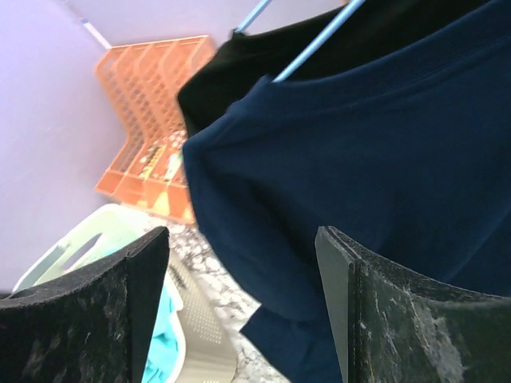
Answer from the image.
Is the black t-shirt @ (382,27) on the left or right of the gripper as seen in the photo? Right
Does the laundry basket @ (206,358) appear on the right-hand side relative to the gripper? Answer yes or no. No
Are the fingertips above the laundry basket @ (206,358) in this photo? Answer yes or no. Yes
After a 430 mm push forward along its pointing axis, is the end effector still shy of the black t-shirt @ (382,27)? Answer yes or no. No
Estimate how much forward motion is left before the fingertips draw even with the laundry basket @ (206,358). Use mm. About 22 mm
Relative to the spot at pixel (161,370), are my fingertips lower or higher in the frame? Higher
